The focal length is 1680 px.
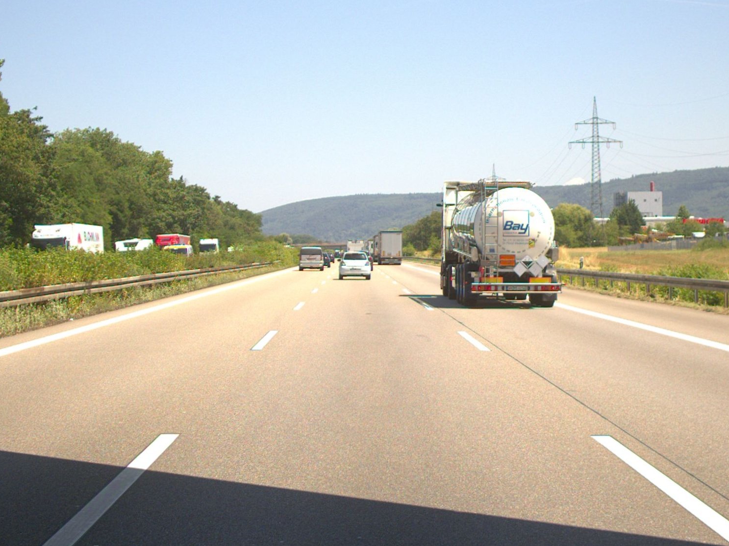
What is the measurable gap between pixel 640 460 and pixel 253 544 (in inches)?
171

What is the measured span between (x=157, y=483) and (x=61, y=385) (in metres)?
7.88

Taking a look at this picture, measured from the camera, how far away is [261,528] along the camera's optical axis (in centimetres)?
923

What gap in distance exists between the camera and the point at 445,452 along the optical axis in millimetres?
12535

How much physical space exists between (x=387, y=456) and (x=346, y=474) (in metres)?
1.14

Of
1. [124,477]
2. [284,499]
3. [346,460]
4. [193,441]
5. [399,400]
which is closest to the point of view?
[284,499]

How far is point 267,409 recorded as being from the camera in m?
15.9

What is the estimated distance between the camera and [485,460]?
12.1 m

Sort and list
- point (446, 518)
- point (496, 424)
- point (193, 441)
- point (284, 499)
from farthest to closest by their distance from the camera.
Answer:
point (496, 424), point (193, 441), point (284, 499), point (446, 518)

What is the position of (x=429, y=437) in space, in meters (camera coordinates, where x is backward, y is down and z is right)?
(-13.43, 1.30, 0.52)

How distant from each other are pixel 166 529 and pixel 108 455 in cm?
334

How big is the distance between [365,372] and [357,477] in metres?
9.40

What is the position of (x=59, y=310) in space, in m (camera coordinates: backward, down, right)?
(-35.06, 0.77, -6.37)

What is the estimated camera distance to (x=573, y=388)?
18.5 metres

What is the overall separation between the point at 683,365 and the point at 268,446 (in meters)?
10.6

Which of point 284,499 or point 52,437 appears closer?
point 284,499

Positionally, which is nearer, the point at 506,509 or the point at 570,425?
the point at 506,509

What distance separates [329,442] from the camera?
13.1 m

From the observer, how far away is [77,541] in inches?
342

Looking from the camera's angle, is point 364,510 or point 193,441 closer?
point 364,510

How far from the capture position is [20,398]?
16.8m

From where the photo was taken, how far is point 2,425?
14247 mm

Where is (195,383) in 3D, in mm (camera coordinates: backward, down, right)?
(-18763, 1228, -1887)
